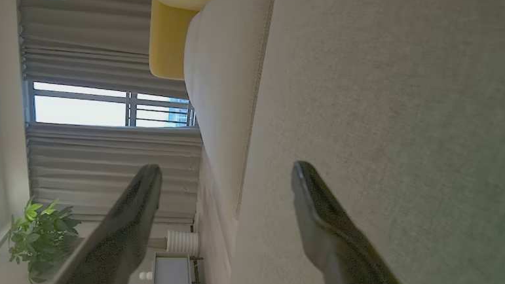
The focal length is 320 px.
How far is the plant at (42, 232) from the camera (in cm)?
331.6
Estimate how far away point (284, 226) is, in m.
0.268
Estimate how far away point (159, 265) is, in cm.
307.2
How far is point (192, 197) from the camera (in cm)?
420.7
